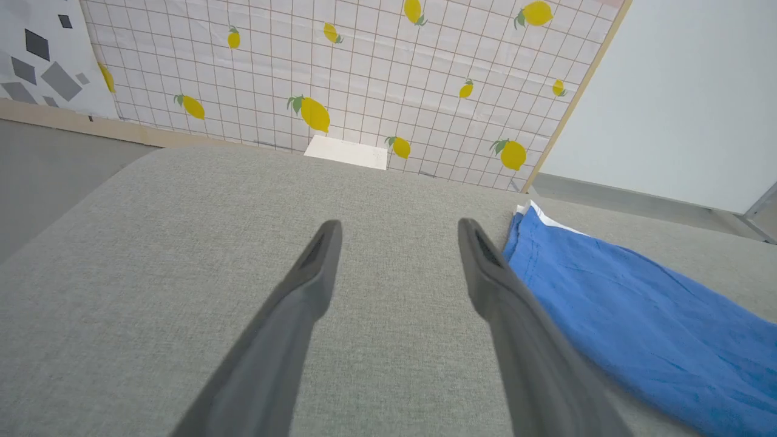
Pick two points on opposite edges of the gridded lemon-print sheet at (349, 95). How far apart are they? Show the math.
Actual size: about 125.4 cm
Edge pixels: (114, 95), (577, 95)
Apparent size = 577 - 114 = 463 px
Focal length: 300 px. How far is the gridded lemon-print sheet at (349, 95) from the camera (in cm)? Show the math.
Depth = focal length * actual size / apparent size = 300 * 125.4 / 463 = 81.3 cm
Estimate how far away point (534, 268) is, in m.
0.241
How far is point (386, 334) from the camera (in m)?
0.194
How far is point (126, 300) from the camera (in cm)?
18.5
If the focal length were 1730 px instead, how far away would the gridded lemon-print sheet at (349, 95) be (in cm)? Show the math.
Depth = focal length * actual size / apparent size = 1730 * 125.4 / 463 = 468.6 cm
